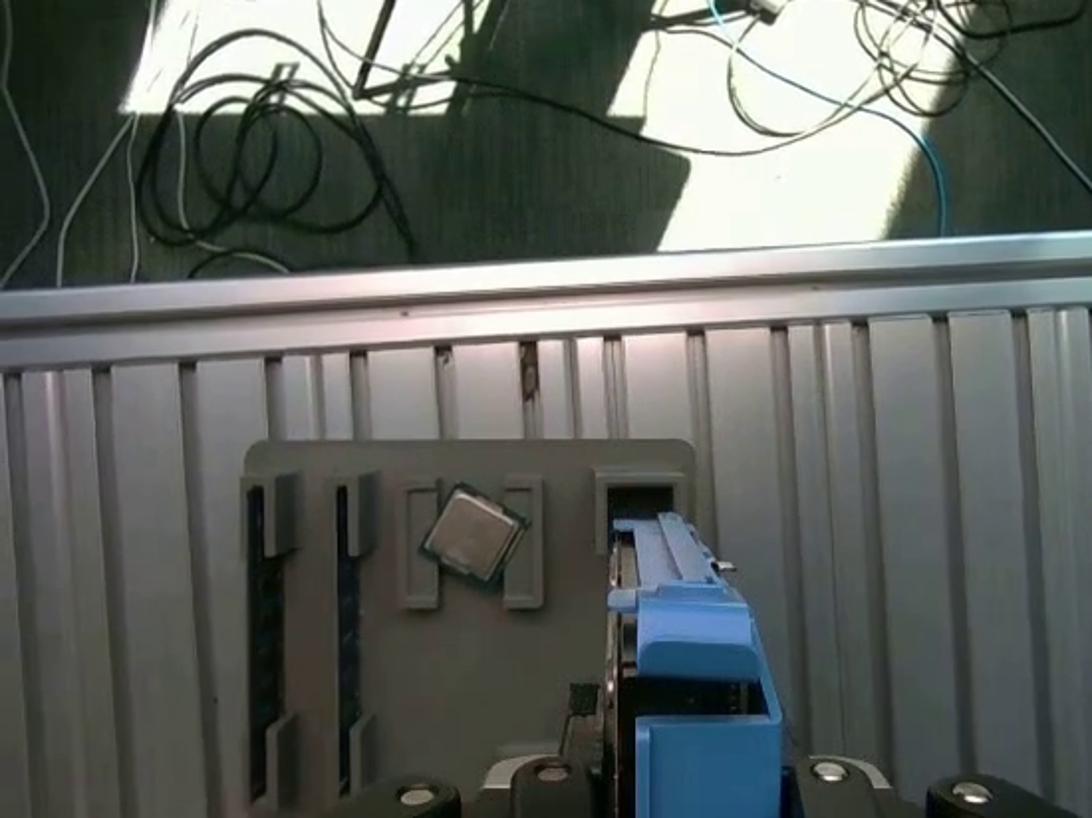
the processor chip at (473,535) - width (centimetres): 3.5
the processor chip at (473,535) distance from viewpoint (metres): 0.352
